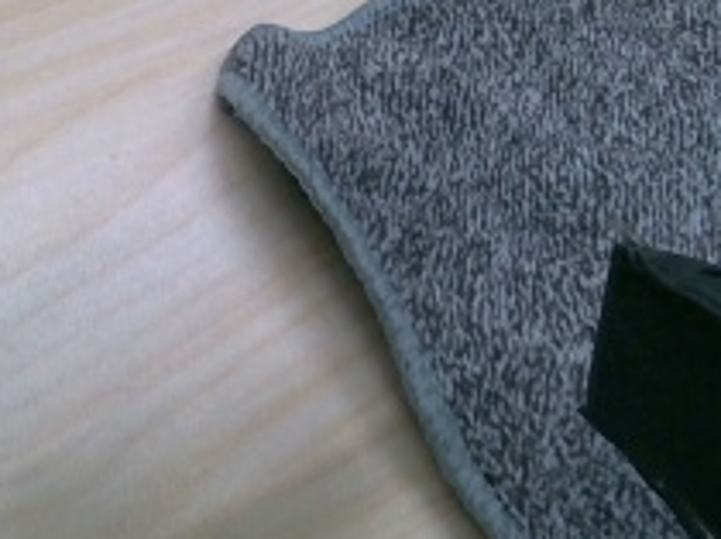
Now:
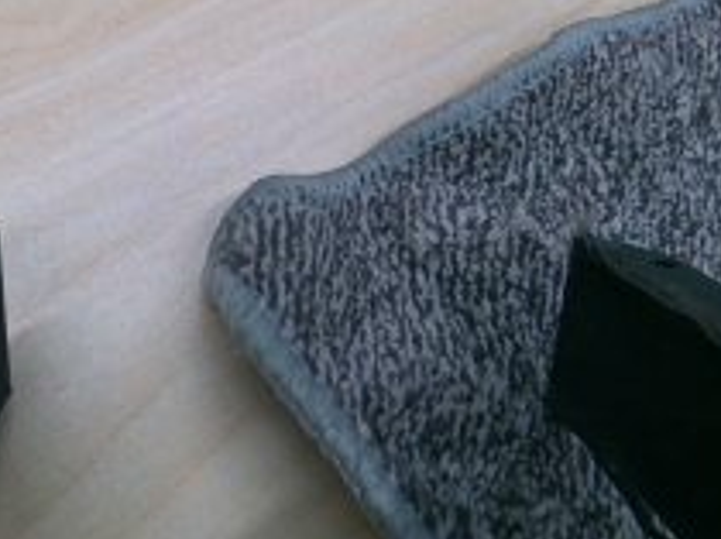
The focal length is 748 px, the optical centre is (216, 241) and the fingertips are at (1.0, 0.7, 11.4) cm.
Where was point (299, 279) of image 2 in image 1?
[280, 77]
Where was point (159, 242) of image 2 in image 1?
[183, 69]
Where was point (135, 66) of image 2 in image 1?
out of view
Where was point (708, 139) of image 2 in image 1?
[592, 24]
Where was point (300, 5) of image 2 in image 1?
out of view
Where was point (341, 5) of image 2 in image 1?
out of view
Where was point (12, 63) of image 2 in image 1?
out of view
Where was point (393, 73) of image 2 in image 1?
out of view
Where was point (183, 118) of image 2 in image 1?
out of view
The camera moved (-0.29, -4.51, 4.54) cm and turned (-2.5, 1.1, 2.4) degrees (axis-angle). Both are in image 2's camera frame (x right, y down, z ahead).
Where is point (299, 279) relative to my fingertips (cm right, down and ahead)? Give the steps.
Match in image 1: (280, 77)
Lens distortion: small
Without the rotation = (280, 77) rotated by (2.5, -1.1, -2.4) degrees = (258, 40)
Shift in y = 40 - 279 = -239 px
Pixels from centre = 40 - 241 = -201 px
Depth = (focal length * move down - pixels from centre * move ahead) / shift = (748 * (-4.51) - (-201) * 4.54) / (-239) = (-3373.48 - (-912.54)) / (-239) = -2460.94 / (-239) = 10.3 cm
Right of the camera = (x - centre x) * depth / focal length = (299 - 216) * 10.3 / 748 = 1.1 cm
Down from the camera = (y - centre y) * depth / focal length = (279 - 241) * 10.3 / 748 = 0.5 cm
From the fingertips = (right, down, depth) - fingertips = (1.1, 0.5, 10.3) - (1.0, 0.7, 11.4) = (0.1, -0.2, -1.1) cm
Between the fingers? yes
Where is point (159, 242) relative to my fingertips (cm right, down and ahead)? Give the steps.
Match in image 1: (183, 69)
Lens distortion: small
Without the rotation = (183, 69) rotated by (2.5, -1.1, -2.4) degrees = (160, 36)
Shift in y = 36 - 242 = -206 px
Pixels from centre = 36 - 241 = -205 px
Depth = (focal length * move down - pixels from centre * move ahead) / shift = (748 * (-4.51) - (-205) * 4.54) / (-206) = (-3373.48 - (-930.7)) / (-206) = -2442.78 / (-206) = 11.9 cm
Right of the camera = (x - centre x) * depth / focal length = (159 - 216) * 11.9 / 748 = -0.9 cm
Down from the camera = (y - centre y) * depth / focal length = (242 - 241) * 11.9 / 748 = 0.0 cm
From the fingertips = (right, down, depth) - fingertips = (-0.9, 0.0, 11.9) - (1.0, 0.7, 11.4) = (-1.9, -0.7, 0.5) cm
Between the fingers? maybe
